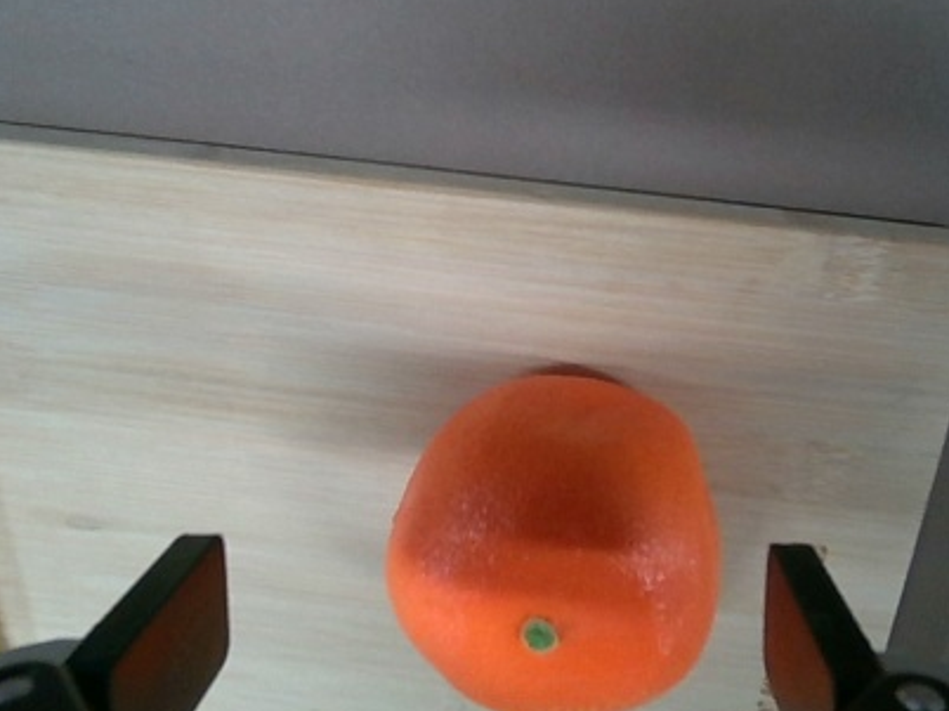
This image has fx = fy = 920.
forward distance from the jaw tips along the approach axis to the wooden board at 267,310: 64 mm
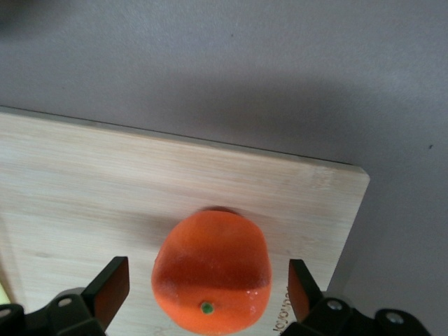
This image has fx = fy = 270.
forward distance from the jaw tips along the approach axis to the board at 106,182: 23 mm
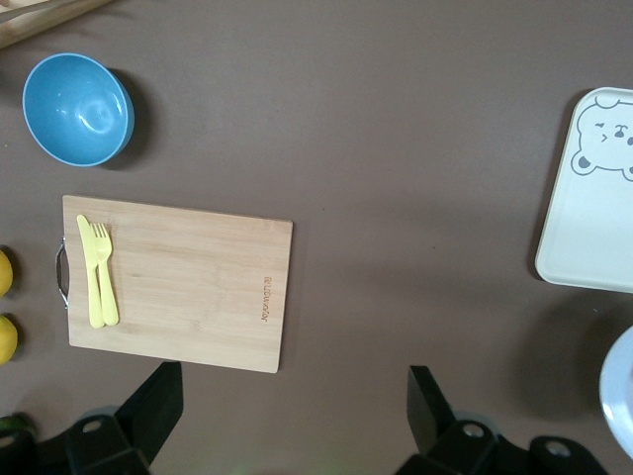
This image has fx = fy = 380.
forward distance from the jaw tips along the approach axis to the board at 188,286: 397 mm
